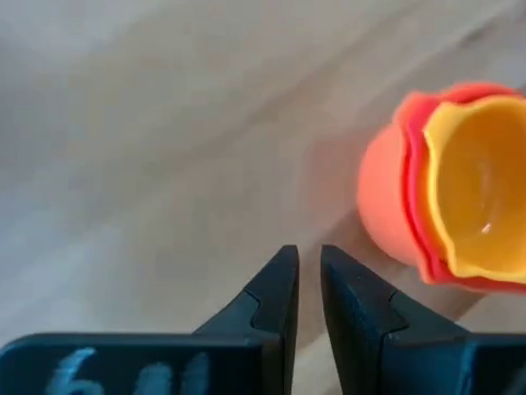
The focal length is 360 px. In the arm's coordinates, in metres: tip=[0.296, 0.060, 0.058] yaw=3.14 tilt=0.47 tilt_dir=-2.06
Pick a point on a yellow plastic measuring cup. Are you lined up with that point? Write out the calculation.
Yellow plastic measuring cup: at (521, 228)
Where the gripper would land: (268, 247)
Gap right in the picture ≈ 0.104 m
Gap up in the picture ≈ 0.009 m
Picture right, in the arm's axes = (cos(yaw), sin(yaw)) = (cos(3.14), sin(3.14)) = (-1.000, 0.002)
Picture up, in the arm's axes = (-sin(yaw), cos(yaw)) = (-0.002, -1.000)
Move = gap right × picture right + gap up × picture up = 0.104 × (-1.000, 0.002) + 0.009 × (-0.002, -1.000) = (-0.104, -0.009) m
New position = tip + move = (0.296, 0.060) + (-0.104, -0.009) = (0.192, 0.051) m
Length of the move = √((-0.104)² + (-0.009)²) = 0.104 m
Lined up (within 0.02 m)? 0.104 ≥ 0.02, so no
